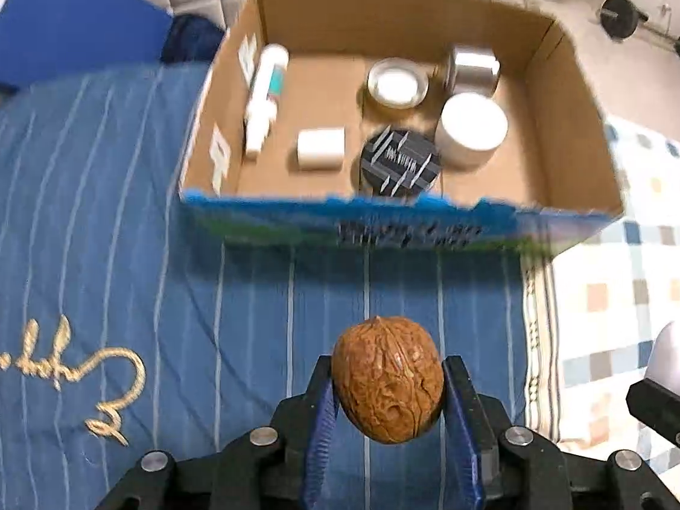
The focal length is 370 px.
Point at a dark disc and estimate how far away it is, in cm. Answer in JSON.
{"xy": [402, 159], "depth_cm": 32.9}
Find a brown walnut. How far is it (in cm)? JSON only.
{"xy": [389, 377], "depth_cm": 9.9}
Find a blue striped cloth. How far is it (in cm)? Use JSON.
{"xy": [82, 232], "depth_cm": 29.5}
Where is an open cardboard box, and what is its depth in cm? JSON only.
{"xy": [565, 69], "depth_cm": 30.9}
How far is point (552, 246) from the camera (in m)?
0.324
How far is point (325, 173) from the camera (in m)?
0.344
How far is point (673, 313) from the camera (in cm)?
36.0
